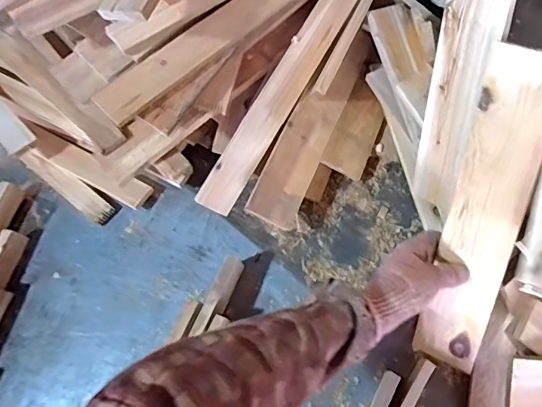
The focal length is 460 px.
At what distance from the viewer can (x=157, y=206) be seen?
0.768 metres

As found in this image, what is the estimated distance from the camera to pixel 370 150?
0.708 meters

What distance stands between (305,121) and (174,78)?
189 mm

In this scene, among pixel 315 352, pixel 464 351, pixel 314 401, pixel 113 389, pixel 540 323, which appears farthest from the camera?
pixel 314 401

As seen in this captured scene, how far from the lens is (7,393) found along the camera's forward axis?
2.344ft

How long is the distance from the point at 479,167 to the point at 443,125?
0.277 ft

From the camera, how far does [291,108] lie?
67.8 centimetres

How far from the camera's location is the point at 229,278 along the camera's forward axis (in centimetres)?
64.7

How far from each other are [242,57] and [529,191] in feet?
1.478

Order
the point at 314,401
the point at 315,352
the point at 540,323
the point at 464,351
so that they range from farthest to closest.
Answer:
the point at 314,401
the point at 464,351
the point at 540,323
the point at 315,352

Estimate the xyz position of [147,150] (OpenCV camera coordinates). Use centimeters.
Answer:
(-16.8, -8.0, 69.7)

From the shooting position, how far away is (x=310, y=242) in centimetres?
70.0

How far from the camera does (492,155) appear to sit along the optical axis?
45.7 centimetres

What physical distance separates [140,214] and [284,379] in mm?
426

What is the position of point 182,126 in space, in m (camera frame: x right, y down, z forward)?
(-0.120, -0.115, 0.688)

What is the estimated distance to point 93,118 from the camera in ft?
2.298

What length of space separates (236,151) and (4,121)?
0.411m

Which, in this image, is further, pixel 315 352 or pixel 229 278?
pixel 229 278

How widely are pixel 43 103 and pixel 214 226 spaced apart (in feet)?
1.156

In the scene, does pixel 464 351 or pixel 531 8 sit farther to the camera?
pixel 464 351

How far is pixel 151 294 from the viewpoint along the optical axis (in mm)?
727

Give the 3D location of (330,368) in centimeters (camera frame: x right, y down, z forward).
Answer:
(6.3, 15.8, 46.7)

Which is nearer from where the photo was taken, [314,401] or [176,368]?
[176,368]
